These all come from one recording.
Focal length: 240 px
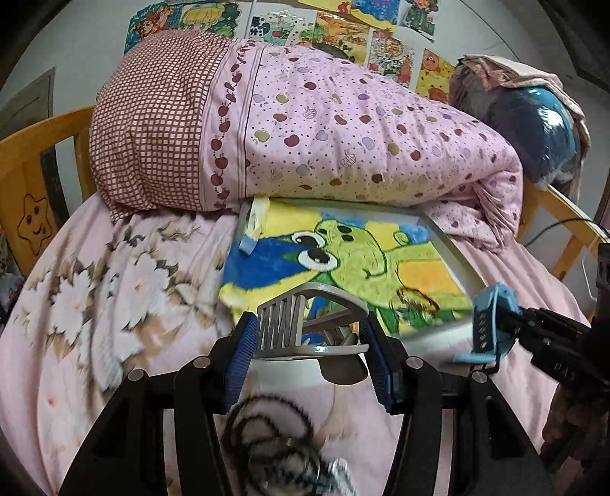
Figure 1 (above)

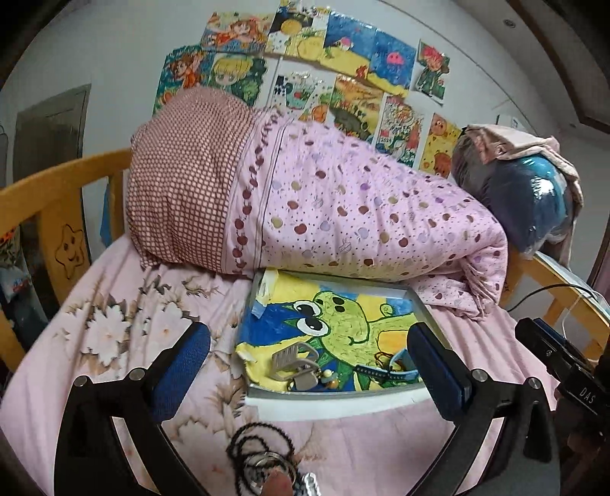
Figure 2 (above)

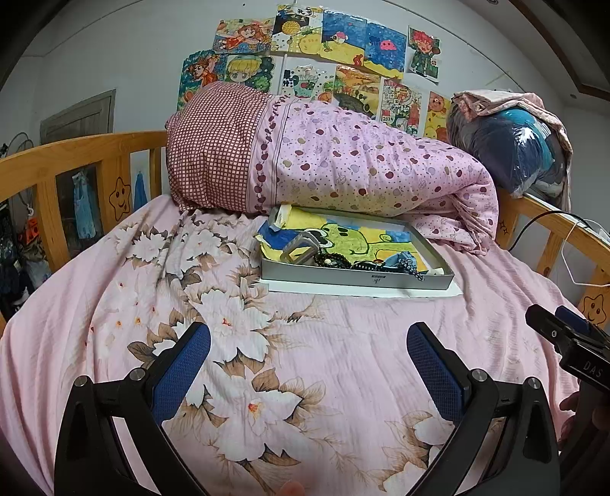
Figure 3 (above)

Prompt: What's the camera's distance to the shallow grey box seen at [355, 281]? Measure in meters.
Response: 0.359 metres

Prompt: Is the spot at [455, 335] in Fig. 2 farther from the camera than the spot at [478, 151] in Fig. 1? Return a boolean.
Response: true

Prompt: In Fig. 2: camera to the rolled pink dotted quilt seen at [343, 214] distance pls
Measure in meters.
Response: 0.391 metres

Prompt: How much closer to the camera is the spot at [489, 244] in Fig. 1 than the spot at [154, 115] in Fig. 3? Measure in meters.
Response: 0.491 metres

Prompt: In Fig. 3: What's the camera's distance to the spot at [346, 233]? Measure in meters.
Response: 0.535 metres

